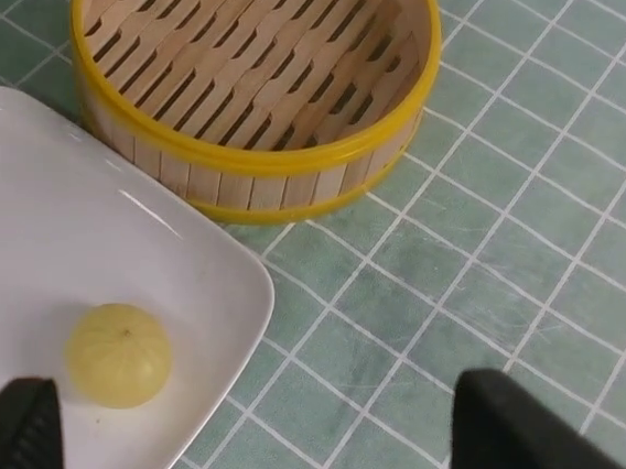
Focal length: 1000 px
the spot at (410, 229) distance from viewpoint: 60.7 centimeters
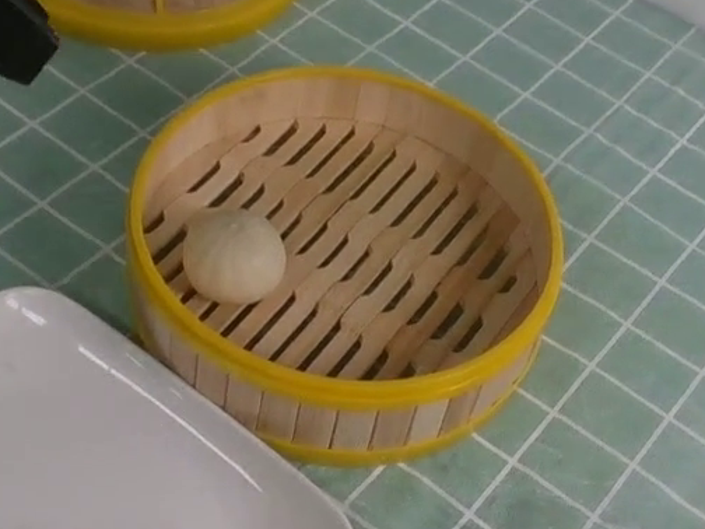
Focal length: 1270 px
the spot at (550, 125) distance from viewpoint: 80.2 centimeters
